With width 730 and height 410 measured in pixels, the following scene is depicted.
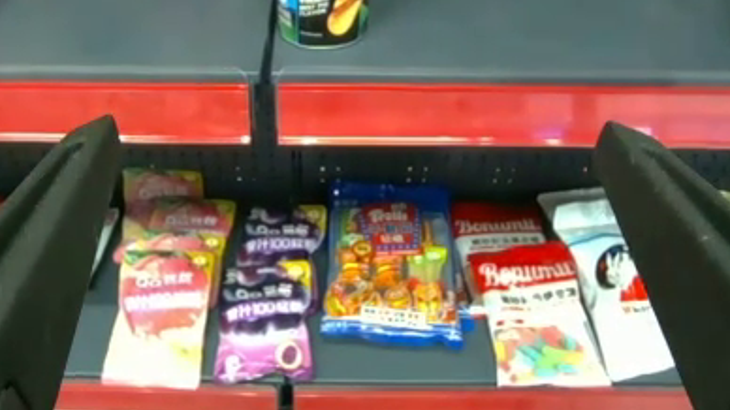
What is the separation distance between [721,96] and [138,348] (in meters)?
0.605

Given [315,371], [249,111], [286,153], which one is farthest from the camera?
[286,153]

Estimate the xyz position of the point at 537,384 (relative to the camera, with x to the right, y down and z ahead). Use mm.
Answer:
(189, 197, 712)

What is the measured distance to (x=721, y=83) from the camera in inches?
16.39

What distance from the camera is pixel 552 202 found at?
2.746 feet

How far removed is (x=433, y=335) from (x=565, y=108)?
37.8 cm

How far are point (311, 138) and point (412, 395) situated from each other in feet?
1.297

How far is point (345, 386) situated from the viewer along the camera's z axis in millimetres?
689

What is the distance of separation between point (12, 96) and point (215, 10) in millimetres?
159

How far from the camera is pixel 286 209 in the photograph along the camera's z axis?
0.840 meters

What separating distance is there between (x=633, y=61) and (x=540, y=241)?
16.12 inches

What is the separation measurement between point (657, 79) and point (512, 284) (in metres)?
0.387

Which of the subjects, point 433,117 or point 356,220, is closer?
point 433,117

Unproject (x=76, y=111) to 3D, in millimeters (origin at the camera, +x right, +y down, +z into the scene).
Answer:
(-190, -61, 390)

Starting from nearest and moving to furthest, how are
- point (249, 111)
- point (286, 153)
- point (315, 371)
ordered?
1. point (249, 111)
2. point (315, 371)
3. point (286, 153)

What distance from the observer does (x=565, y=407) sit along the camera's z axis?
72.8cm

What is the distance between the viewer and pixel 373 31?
441mm

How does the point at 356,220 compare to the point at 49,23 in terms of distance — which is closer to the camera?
the point at 49,23

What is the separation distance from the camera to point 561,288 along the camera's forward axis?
0.754m

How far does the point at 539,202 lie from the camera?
2.811 feet

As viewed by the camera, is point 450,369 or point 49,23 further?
point 450,369

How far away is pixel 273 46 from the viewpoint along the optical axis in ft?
1.399

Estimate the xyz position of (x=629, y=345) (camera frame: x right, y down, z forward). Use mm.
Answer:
(303, 160, 748)
